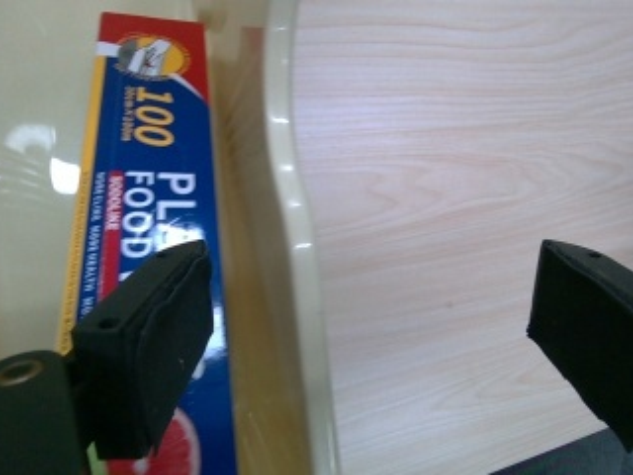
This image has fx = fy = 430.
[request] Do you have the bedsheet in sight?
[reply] No.
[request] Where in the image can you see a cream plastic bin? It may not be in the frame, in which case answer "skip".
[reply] [291, 258]
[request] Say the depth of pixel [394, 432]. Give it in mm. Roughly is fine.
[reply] That's 329mm.
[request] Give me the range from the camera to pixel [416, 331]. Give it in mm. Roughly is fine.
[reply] Maybe 332mm.
